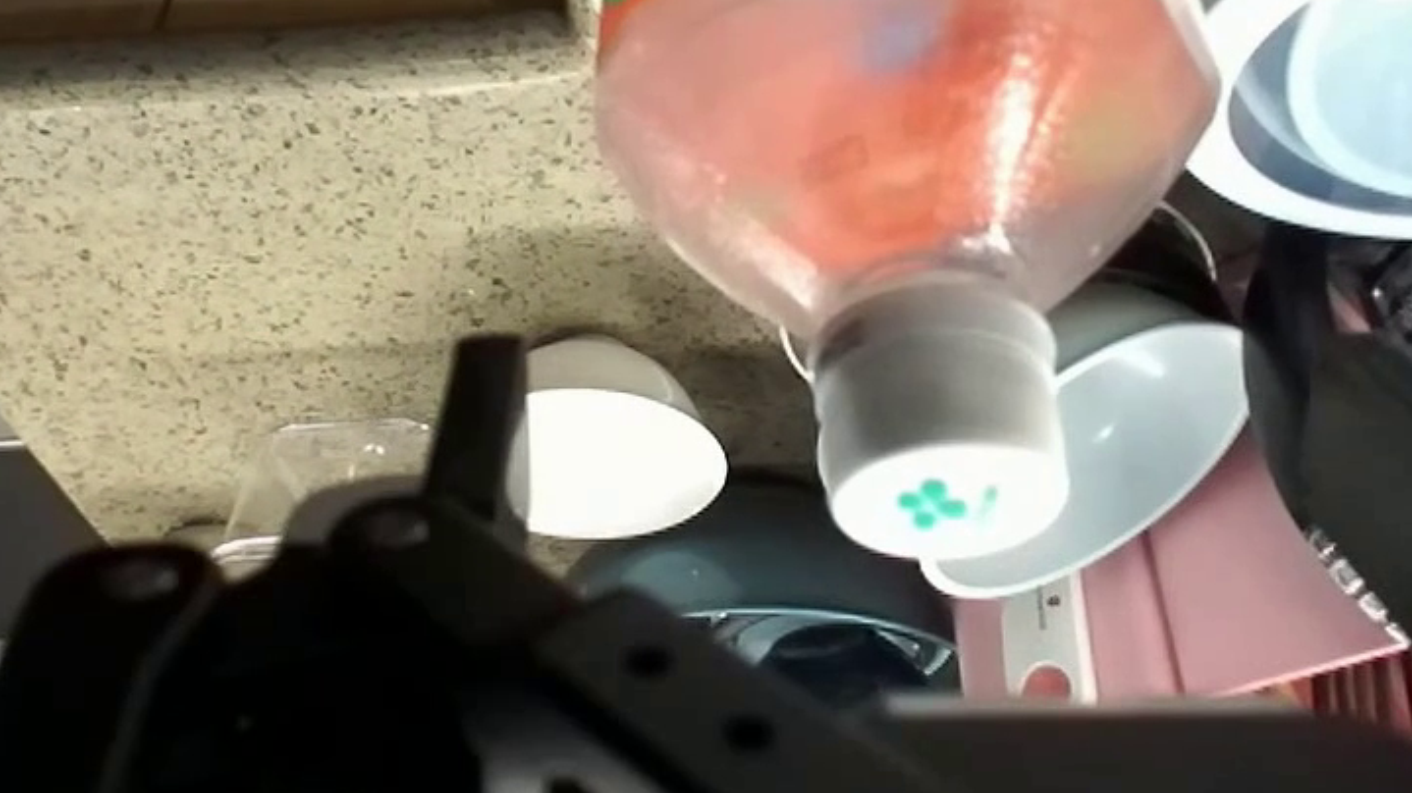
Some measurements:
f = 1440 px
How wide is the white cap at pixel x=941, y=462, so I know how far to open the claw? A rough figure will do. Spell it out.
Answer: Twenty-nine millimetres.
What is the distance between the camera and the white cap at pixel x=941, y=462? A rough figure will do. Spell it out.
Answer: One hundred seventy-three millimetres.
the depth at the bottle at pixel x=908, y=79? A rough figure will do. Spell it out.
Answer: One hundred ninety-one millimetres.
